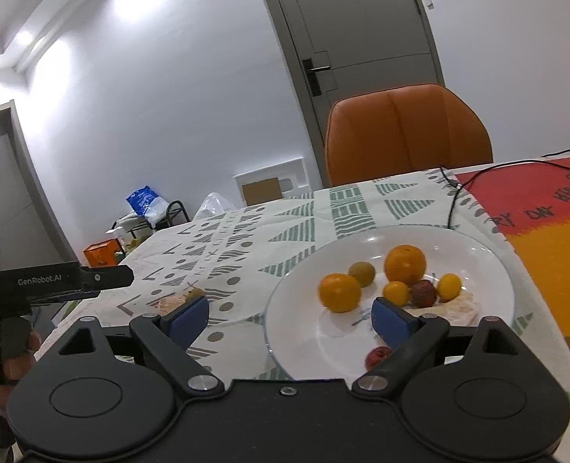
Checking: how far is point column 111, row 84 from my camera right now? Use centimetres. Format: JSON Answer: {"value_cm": 165.4}
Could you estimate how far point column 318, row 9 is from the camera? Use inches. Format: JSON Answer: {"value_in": 51.4}
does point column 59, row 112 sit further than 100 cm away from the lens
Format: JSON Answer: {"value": true}
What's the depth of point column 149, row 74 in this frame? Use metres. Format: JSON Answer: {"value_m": 1.605}
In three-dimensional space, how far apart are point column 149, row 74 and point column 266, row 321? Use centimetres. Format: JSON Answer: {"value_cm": 200.5}
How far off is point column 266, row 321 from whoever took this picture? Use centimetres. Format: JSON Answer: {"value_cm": 22.9}
